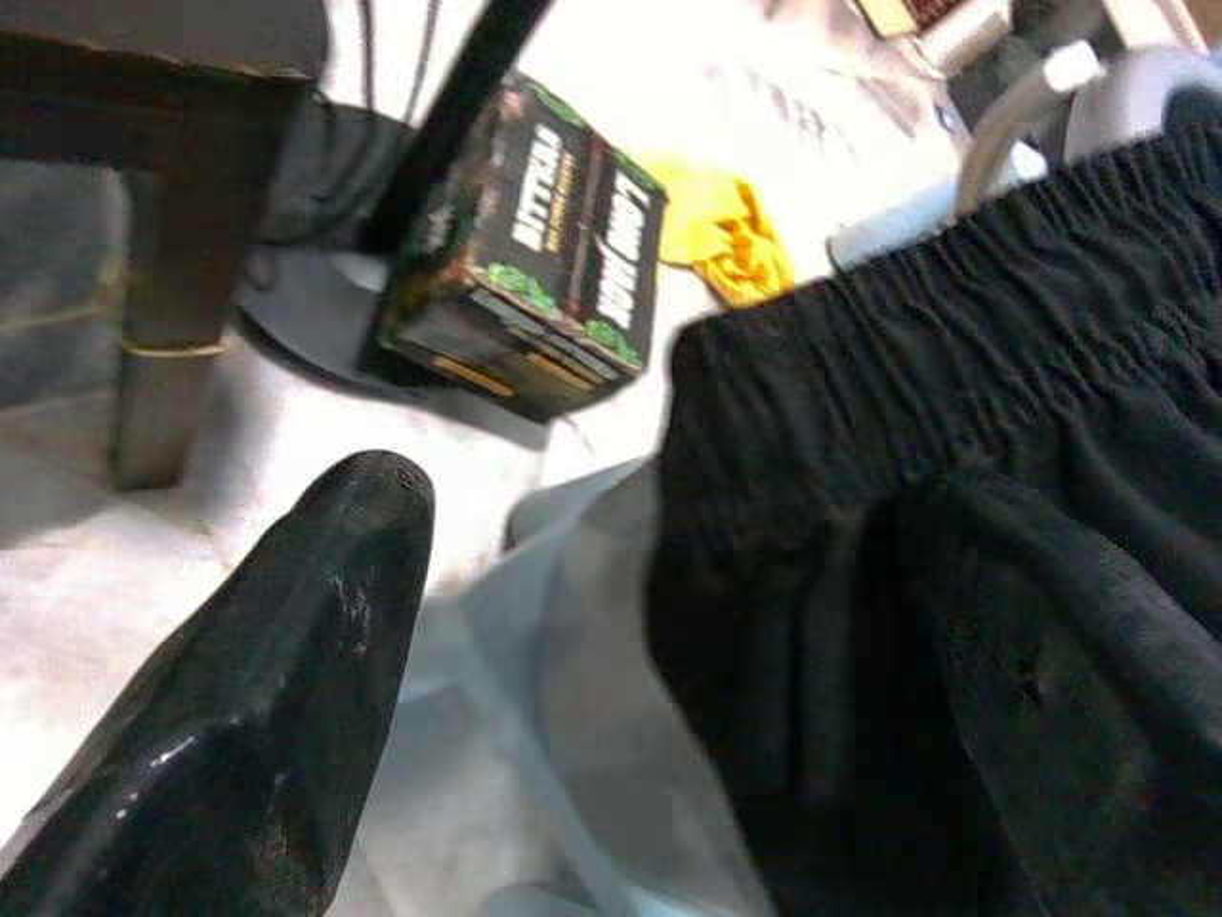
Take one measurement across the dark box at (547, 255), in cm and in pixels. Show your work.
Actual span ~ 27.7 cm
Edge pixels: (480, 392), (604, 142)
Span in pixels = sqrt((604 - 480)**2 + (392 - 142)**2) = 279 px
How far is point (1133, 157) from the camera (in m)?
0.12
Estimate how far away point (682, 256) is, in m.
1.00
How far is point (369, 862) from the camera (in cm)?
60.3
